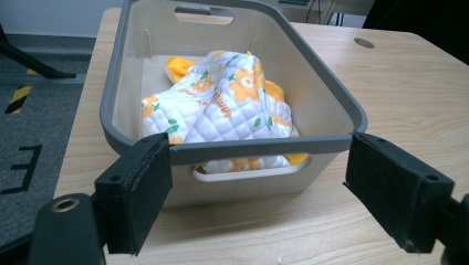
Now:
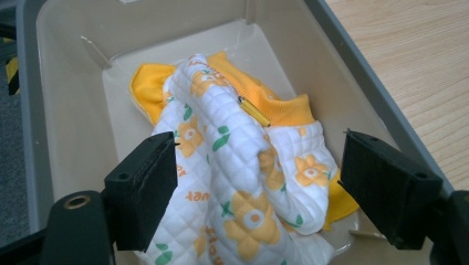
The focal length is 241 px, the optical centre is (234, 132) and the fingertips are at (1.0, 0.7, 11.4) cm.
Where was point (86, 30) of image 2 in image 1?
[150, 26]
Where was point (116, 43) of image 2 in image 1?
[160, 45]
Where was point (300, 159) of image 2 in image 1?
[274, 116]
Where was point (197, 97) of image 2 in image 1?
[217, 57]
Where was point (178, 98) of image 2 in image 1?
[198, 71]
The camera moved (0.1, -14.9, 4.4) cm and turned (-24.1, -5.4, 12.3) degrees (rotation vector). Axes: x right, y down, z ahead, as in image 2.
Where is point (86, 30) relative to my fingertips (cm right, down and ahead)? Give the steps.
Same point in image 1: (150, 26)
Lens distortion: small
Without the rotation = (150, 26) rotated by (24.1, 5.4, -12.3) degrees = (113, -96)
Disparity in y = -96 - 30 = -126 px
Pixels from centre = -96 - 132 = -228 px
Depth = (focal length * move down - pixels from centre * move ahead) / disparity = (241 * (-14.9) - (-228) * 4.4) / (-126) = (-3590.9 - (-1003.2)) / (-126) = -2587.7 / (-126) = 20.5 cm
Right of the camera: about -12.7 cm
Down from the camera: about -8.9 cm
From the fingertips = (right, down, depth) - fingertips = (-12.7, -8.9, 20.5) - (1.0, 0.7, 11.4) = (-13.7, -9.6, 9.1) cm
Between the fingers? no
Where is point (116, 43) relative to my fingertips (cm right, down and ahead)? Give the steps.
Same point in image 1: (160, 45)
Lens distortion: small
Without the rotation = (160, 45) rotated by (24.1, 5.4, -12.3) degrees = (134, -70)
Disparity in y = -70 - 43 = -113 px
Pixels from centre = -70 - 132 = -202 px
Depth = (focal length * move down - pixels from centre * move ahead) / disparity = (241 * (-14.9) - (-202) * 4.4) / (-113) = (-3590.9 - (-888.8)) / (-113) = -2702.1 / (-113) = 23.9 cm
Right of the camera = (x - centre x) * depth / focal length = (116 - 234) * 23.9 / 241 = -11.7 cm
Down from the camera = (y - centre y) * depth / focal length = (43 - 132) * 23.9 / 241 = -8.8 cm
From the fingertips = (right, down, depth) - fingertips = (-11.7, -8.8, 23.9) - (1.0, 0.7, 11.4) = (-12.7, -9.5, 12.5) cm
Between the fingers? no
